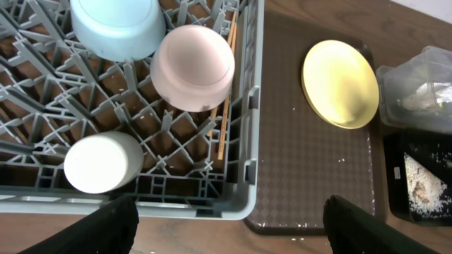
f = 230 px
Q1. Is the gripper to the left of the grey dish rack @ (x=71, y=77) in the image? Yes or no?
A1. No

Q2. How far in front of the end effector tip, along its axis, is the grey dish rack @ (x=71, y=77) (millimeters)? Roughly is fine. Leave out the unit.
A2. 241

